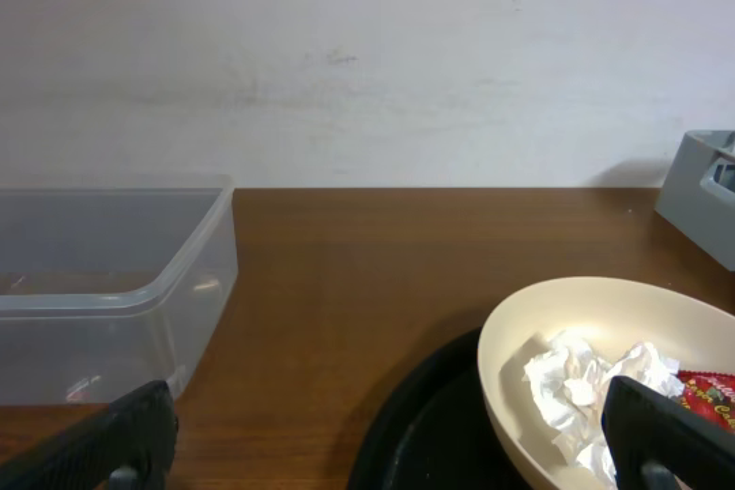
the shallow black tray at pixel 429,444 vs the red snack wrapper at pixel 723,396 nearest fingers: shallow black tray
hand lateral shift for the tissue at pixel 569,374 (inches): right: 4.5
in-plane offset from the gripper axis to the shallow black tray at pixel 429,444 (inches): right: 0.9 and down: 6.2
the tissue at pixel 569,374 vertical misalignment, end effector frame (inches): down: 5.0
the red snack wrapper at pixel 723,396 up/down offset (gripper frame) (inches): down: 5.2
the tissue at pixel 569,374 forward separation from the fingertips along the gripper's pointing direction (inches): 5.9
